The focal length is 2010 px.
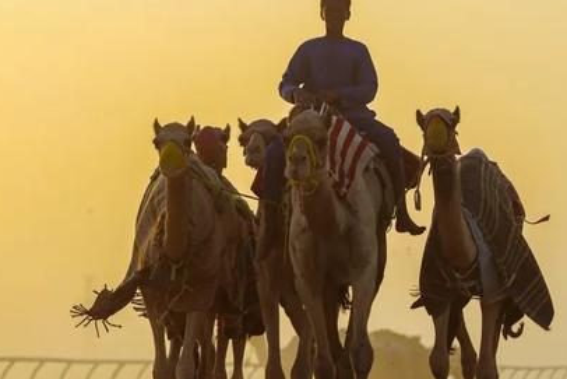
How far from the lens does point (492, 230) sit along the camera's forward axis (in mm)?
16685

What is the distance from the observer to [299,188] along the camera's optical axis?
15.7 metres

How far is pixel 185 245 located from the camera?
1696 cm

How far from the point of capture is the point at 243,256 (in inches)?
750

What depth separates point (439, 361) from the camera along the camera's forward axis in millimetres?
16997

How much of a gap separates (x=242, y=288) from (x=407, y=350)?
90.3 feet

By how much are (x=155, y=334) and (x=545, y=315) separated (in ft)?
11.8

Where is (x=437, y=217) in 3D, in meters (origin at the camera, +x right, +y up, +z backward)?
(1.24, -0.22, -16.19)

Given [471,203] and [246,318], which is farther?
[246,318]

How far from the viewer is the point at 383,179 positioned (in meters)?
17.2

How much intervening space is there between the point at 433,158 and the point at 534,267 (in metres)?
1.89

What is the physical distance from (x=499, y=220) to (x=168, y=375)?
3639mm

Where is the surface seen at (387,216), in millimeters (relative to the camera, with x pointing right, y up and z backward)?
(896, -229, -17319)

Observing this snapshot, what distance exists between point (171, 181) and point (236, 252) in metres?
2.48

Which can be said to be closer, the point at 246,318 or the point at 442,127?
the point at 442,127

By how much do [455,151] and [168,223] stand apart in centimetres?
270

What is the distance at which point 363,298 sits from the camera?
16.1 meters

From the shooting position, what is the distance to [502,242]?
1657 cm

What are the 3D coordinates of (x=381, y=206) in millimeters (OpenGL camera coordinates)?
(848, -144, -17321)

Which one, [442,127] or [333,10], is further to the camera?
[333,10]

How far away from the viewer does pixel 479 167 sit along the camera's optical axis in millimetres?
17211
